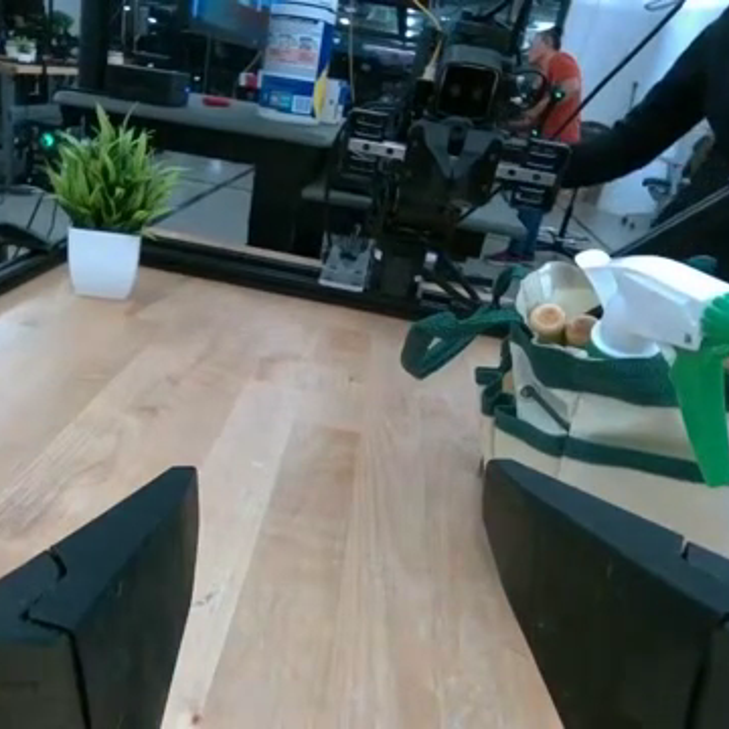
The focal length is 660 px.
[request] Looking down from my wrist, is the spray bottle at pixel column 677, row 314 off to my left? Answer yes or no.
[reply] No
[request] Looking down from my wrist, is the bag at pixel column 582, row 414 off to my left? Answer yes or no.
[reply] No
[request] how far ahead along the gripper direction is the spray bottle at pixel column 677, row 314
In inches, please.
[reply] About 5.1 in along the axis.
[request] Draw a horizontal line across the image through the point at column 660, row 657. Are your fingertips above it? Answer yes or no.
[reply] Yes.
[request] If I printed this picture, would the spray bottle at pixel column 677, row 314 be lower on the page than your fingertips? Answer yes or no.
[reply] No.
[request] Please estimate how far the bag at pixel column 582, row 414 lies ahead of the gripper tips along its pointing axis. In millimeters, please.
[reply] Still 164 mm.
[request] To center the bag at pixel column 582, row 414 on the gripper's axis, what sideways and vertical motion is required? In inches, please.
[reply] Move the gripper 4.8 in right and 2.3 in down.
